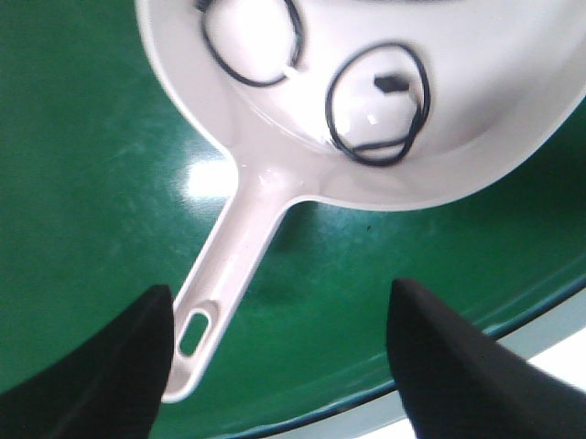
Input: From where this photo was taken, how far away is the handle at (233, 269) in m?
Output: 0.236
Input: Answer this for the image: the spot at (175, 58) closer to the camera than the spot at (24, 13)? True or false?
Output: true
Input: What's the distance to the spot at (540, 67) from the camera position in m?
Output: 0.230
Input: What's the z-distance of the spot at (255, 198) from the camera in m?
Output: 0.233
